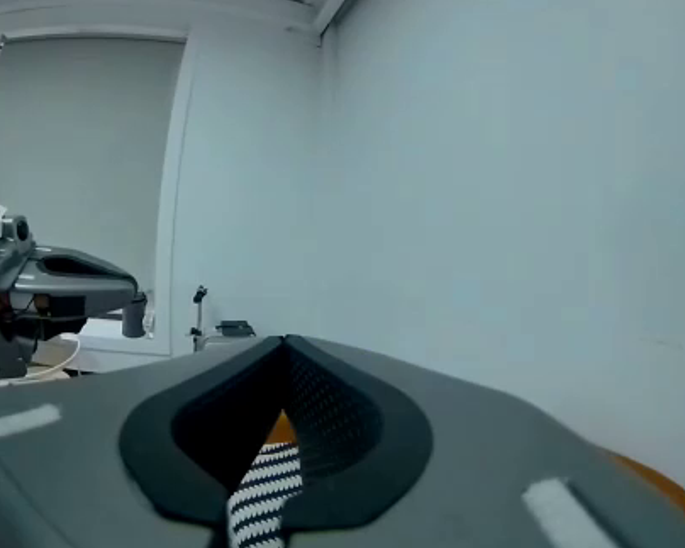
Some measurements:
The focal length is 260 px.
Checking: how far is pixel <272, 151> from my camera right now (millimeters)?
About 1577 mm

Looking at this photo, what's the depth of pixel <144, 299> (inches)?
About 56.9 in

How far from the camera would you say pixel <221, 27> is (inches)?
About 46.8 in

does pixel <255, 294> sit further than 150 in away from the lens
No

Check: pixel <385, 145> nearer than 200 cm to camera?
Yes

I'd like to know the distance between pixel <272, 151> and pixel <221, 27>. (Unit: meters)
About 1.079 m

